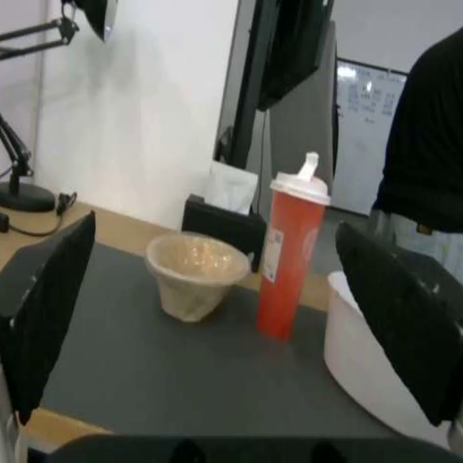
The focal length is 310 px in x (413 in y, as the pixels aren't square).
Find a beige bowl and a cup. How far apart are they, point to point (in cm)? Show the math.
Beige bowl: pixel (198, 283), depth ≈ 40.6 cm
Cup: pixel (301, 198), depth ≈ 43.2 cm
Difference in the image plane ≈ 16.7 cm
Depth difference = 43.2 - 40.6 = 2.6 cm
Straight-line distance = sqrt(difference in the image plane^2 + depth difference^2) = sqrt(16.7^2 + 2.6^2) = 16.9 cm
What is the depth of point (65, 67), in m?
0.900
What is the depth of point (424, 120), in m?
1.173
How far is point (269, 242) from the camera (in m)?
0.472
